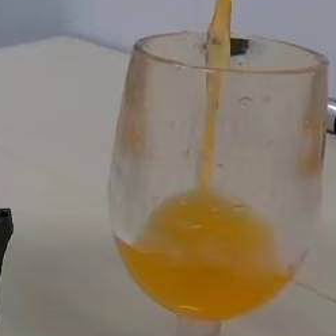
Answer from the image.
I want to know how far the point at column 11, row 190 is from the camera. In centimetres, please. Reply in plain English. Measured from the camera, the point at column 11, row 190 is 41.6 centimetres away.
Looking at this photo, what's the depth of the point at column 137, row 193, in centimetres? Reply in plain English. Looking through the camera, the point at column 137, row 193 is about 16.9 centimetres away.
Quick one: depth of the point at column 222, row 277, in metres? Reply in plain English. The point at column 222, row 277 sits 0.165 metres from the camera.
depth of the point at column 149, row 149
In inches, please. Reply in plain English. From the lens, the point at column 149, row 149 is about 6.4 inches away.
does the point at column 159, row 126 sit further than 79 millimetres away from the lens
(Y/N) Y.
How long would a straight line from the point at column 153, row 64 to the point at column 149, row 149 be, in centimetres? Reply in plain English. The point at column 153, row 64 and the point at column 149, row 149 sit about 2.6 centimetres from each other.
